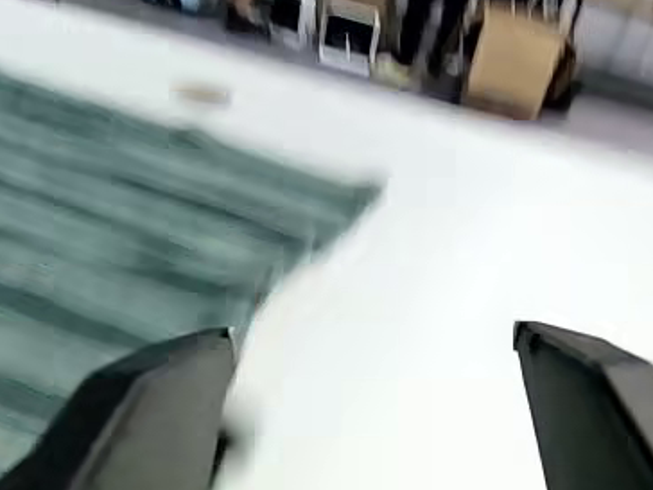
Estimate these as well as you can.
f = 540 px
<question>what's the gap in depth from the point at (305, 264) to the point at (214, 97)
Answer in m. Number only.</question>
<answer>0.17</answer>
<question>what is distance of the point at (255, 182) to the camera
Answer in m. Number only.</question>
<answer>0.36</answer>
<question>In terms of distance to the camera, which is greater: the point at (78, 275) or the point at (24, 175)?</question>
<answer>point at (24, 175)</answer>
